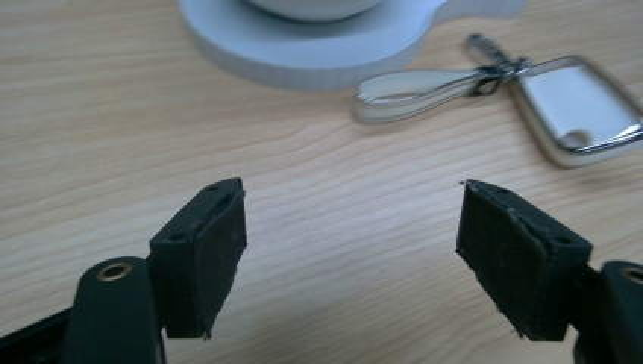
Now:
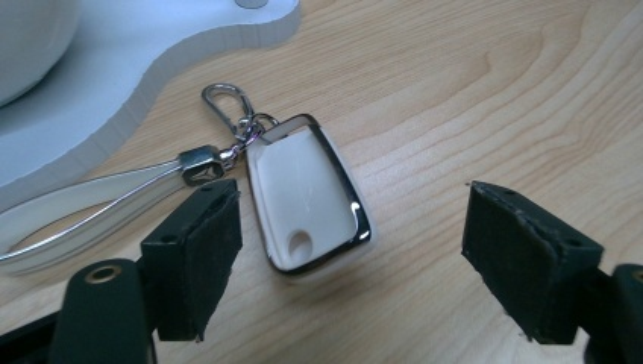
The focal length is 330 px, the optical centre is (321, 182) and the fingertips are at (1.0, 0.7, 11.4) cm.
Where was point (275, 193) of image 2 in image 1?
[550, 104]
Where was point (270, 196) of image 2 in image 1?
[546, 105]
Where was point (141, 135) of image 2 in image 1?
[422, 58]
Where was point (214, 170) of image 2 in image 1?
[495, 85]
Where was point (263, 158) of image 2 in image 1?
[533, 83]
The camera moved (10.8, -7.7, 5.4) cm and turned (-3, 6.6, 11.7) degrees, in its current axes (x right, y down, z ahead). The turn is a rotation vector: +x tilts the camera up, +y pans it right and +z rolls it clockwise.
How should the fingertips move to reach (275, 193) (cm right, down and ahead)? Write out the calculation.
Match in image 1: (550, 104)
Lens distortion: small
With the camera's turn undone = (550, 104) rotated by (3, -6.6, -11.7) degrees = (480, 52)
Shift in x = 480 - 275 = 205 px
Pixels from centre = 480 - 321 = 159 px
Depth = (focal length * move right - pixels from centre * move ahead) / shift = (330 * 10.8 - 159 * 5.4) / 205 = (3564 - 858.6) / 205 = 2705.4 / 205 = 13.2 cm
Right of the camera = (x - centre x) * depth / focal length = (275 - 321) * 13.2 / 330 = -1.8 cm
Down from the camera = (y - centre y) * depth / focal length = (193 - 182) * 13.2 / 330 = 0.4 cm
From the fingertips = (right, down, depth) - fingertips = (-1.8, 0.4, 13.2) - (1.0, 0.7, 11.4) = (-2.8, -0.3, 1.8) cm
Would the fingertips close on that exact spot? no
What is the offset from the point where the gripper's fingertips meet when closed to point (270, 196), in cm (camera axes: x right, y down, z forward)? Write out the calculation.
Match in image 1: (546, 105)
Lens distortion: small
With the camera's turn undone = (546, 105) rotated by (3, -6.6, -11.7) degrees = (477, 54)
Shift in x = 477 - 270 = 207 px
Pixels from centre = 477 - 321 = 156 px
Depth = (focal length * move right - pixels from centre * move ahead) / shift = (330 * 10.8 - 156 * 5.4) / 207 = (3564 - 842.4) / 207 = 2721.6 / 207 = 13.1 cm
Right of the camera = (x - centre x) * depth / focal length = (270 - 321) * 13.1 / 330 = -2.0 cm
Down from the camera = (y - centre y) * depth / focal length = (196 - 182) * 13.1 / 330 = 0.6 cm
From the fingertips = (right, down, depth) - fingertips = (-2.0, 0.6, 13.1) - (1.0, 0.7, 11.4) = (-3.0, -0.1, 1.7) cm
Would the fingertips close on that exact spot? no
